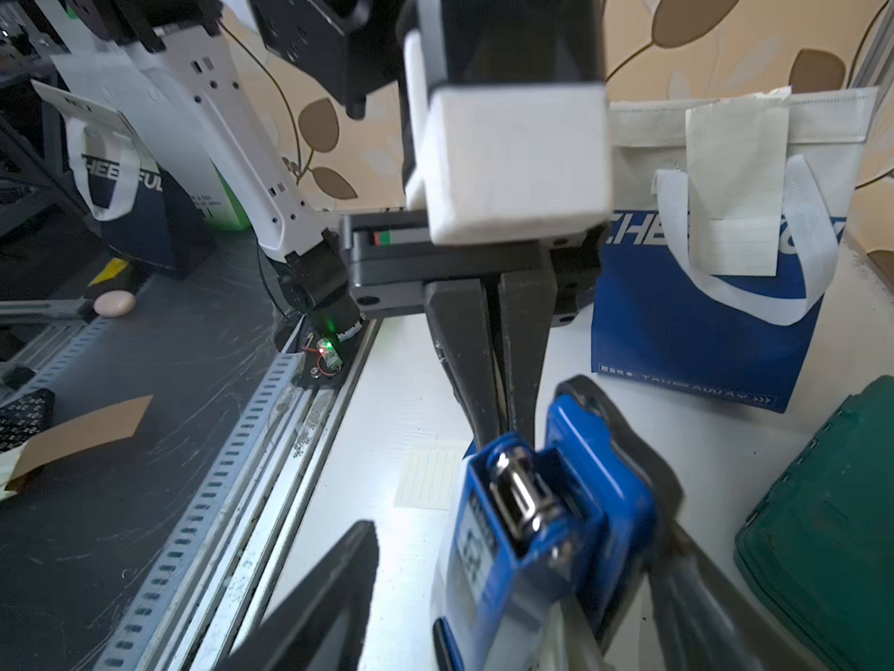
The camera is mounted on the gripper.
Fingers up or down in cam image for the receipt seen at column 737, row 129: up
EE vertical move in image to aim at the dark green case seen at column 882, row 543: down
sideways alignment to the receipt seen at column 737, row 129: right by 18.1 cm
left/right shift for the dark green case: right by 27.5 cm
